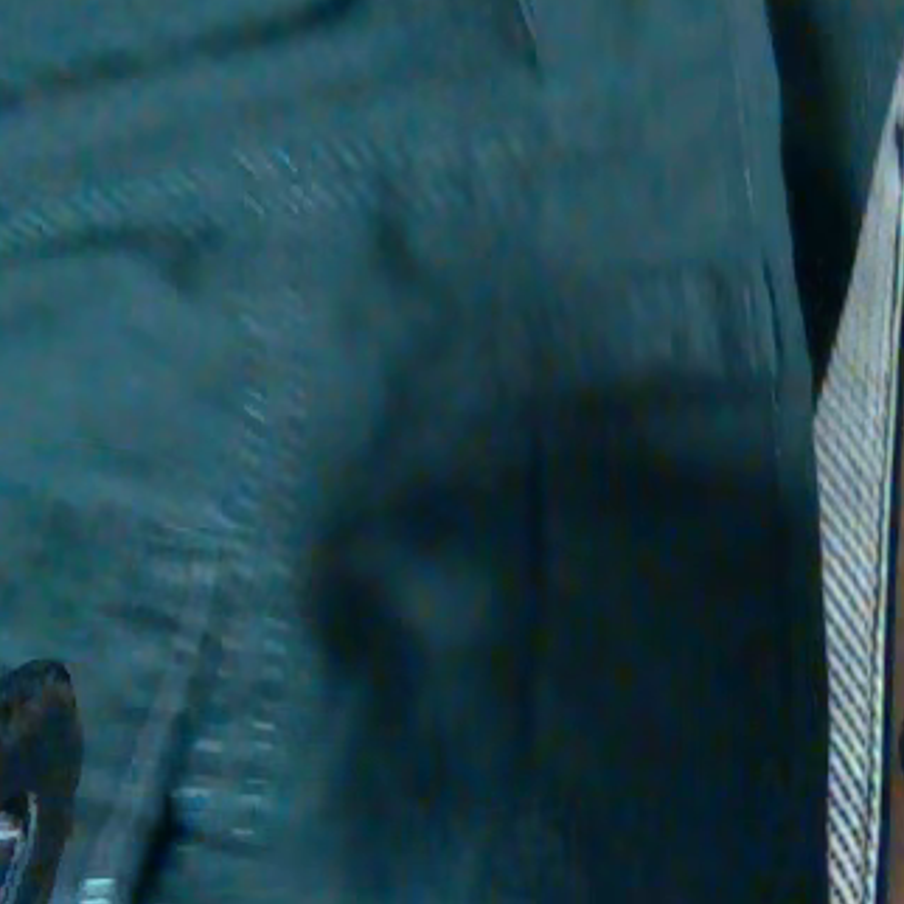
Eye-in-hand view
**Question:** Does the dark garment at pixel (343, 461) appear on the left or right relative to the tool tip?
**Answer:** left

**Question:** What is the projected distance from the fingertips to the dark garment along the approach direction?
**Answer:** 72mm

